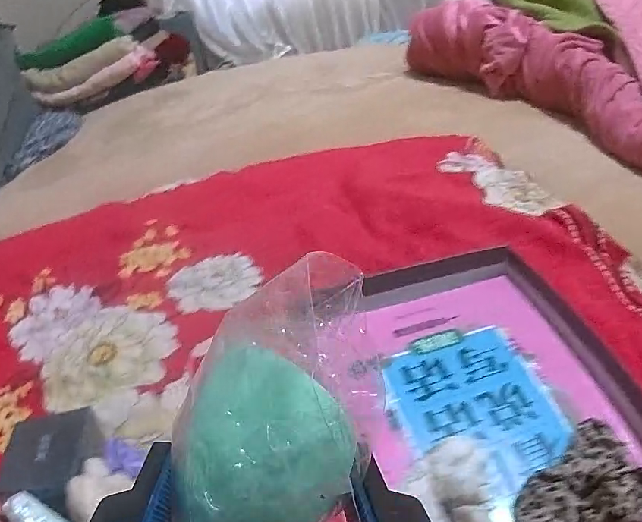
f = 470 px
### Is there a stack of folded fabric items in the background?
Yes, there is a stack of folded fabric items in the background.

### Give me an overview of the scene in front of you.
A red cloth with large flowers is spread over a beige surface, with piles of fabric in the background. Near the gripper there is a clear bag with something green in it, a dark-rimmed box or tray with a pink and blue printed surface, a small dark box and some fluffy items.

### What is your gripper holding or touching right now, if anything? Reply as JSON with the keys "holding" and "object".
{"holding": true, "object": "soft green item in a clear plastic bag"}

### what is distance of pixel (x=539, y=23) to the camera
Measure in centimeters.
approx. 88.6 cm

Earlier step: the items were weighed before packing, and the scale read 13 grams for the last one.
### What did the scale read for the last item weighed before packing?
13 grams

